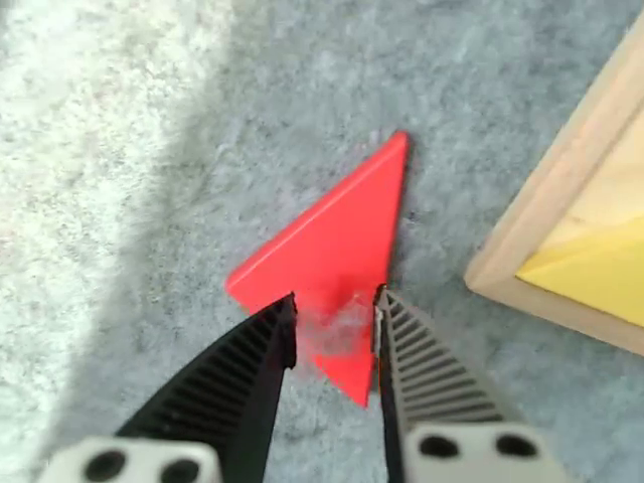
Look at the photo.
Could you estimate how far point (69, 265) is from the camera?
14.6 cm
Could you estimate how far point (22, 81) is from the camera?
12.2 cm
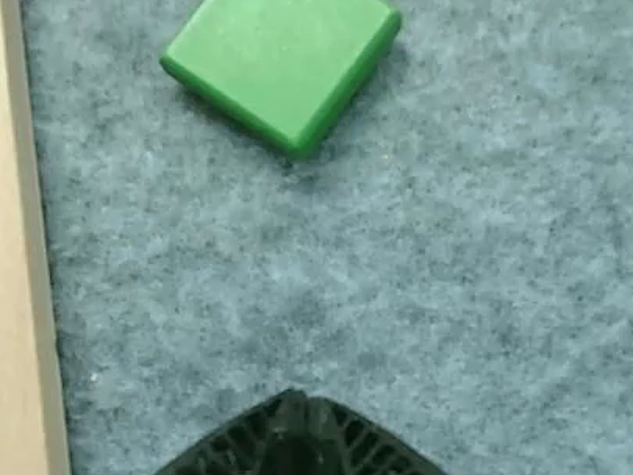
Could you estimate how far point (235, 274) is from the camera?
14.4 cm
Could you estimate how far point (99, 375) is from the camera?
14.3 cm
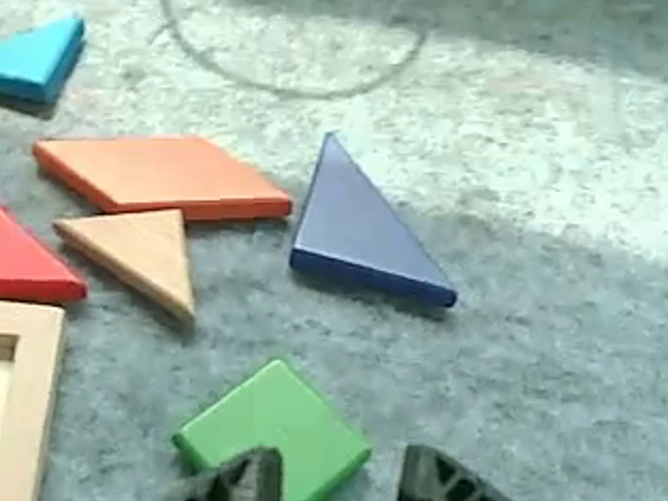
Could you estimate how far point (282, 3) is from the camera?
33.9 cm
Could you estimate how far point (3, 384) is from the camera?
24.1 cm
